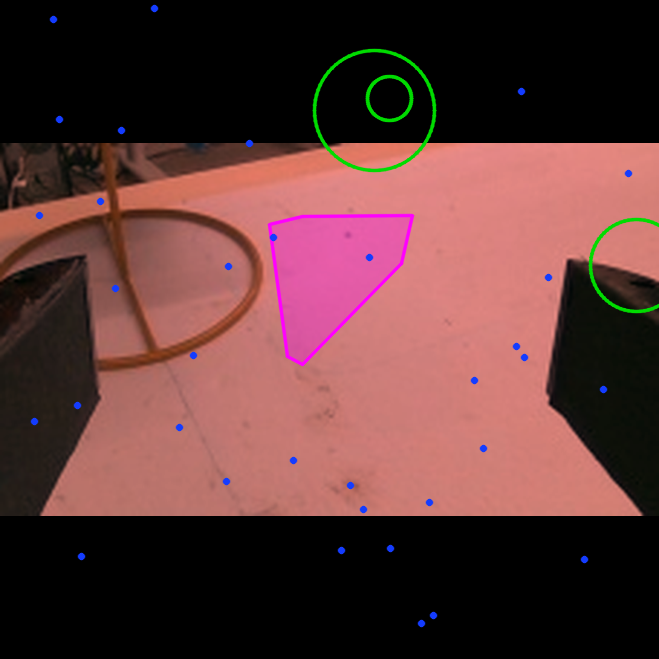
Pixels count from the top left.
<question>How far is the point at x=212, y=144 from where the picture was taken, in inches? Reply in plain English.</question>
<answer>Somewhere near 85.2 in.</answer>
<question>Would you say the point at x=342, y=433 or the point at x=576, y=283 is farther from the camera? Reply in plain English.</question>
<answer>Probably the point at x=342, y=433.</answer>
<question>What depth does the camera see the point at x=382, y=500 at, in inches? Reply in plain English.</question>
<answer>Roughly 9.9 in from the viewpoint.</answer>
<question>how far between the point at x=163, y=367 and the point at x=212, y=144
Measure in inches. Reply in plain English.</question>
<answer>~79.0 in</answer>
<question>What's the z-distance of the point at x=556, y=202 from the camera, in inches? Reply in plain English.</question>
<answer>Looks like 17.9 in.</answer>
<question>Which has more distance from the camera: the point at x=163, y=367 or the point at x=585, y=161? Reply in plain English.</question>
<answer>Probably the point at x=585, y=161.</answer>
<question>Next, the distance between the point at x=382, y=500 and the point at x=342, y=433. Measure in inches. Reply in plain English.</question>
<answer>Approximately 1.4 in.</answer>
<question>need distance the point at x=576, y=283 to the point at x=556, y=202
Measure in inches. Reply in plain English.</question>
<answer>15.3 in or so.</answer>
